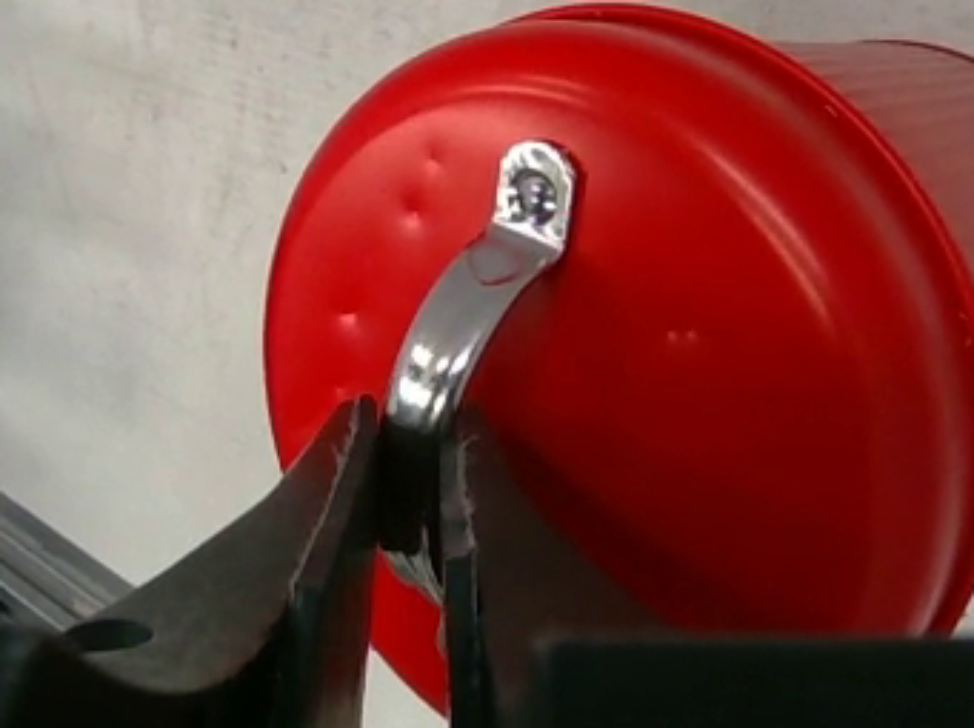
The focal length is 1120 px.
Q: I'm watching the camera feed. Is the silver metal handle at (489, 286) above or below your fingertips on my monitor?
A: The silver metal handle at (489, 286) appears above the fingertips in the 2D image.
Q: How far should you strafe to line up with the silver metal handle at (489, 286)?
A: Seen from the wrist camera, the silver metal handle at (489, 286) is offset from the fingertips by 0.9 centimetres right.
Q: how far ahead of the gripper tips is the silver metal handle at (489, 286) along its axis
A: Along where the gripper points, the separation between its tips and the silver metal handle at (489, 286) is 0.5 centimetres.
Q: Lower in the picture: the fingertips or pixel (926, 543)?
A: In the picture, pixel (926, 543) appears lower than the fingertips.
